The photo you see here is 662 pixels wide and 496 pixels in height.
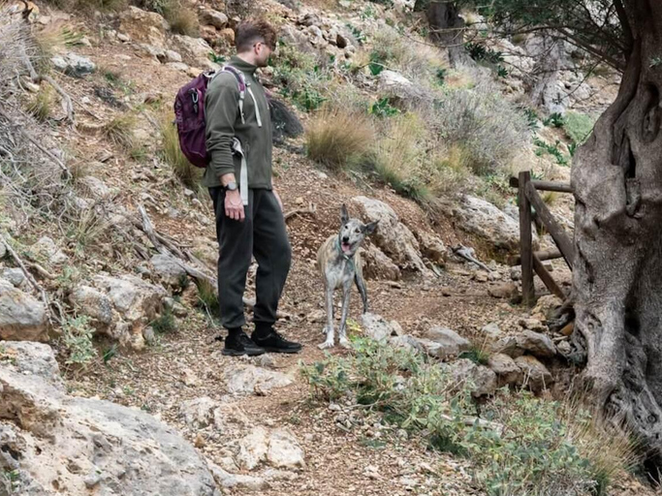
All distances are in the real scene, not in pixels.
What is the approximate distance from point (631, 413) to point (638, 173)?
191 cm

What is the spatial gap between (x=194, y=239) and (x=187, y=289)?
1.01m

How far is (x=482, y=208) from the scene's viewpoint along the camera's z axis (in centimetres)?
1152

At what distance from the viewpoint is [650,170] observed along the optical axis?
7.15 m

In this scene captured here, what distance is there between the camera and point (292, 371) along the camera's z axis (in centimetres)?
578

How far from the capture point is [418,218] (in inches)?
423

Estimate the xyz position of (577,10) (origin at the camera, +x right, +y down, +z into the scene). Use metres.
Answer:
(2.14, -2.07, 7.86)

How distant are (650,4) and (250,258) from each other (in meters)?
3.68

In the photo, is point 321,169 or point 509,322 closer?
point 509,322

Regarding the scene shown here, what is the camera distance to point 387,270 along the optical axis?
9237 millimetres

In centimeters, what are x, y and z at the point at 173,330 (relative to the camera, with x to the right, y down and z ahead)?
(-112, 59, 639)

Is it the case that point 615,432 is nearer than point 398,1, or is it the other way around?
point 615,432

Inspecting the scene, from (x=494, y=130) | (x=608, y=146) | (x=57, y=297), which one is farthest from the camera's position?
(x=494, y=130)

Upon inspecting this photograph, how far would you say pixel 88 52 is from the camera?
10.7 meters

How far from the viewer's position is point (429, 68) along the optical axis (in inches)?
657

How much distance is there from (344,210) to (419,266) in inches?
131

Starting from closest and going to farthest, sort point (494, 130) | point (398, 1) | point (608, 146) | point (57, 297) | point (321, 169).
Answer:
point (57, 297) < point (608, 146) < point (321, 169) < point (494, 130) < point (398, 1)

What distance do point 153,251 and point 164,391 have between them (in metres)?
2.16

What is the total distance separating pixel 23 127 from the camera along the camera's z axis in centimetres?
726

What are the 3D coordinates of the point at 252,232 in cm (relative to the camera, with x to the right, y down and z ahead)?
(-52, -10, 592)

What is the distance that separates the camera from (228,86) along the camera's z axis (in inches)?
220

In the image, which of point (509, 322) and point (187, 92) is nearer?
point (187, 92)

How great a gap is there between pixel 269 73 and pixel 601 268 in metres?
6.81
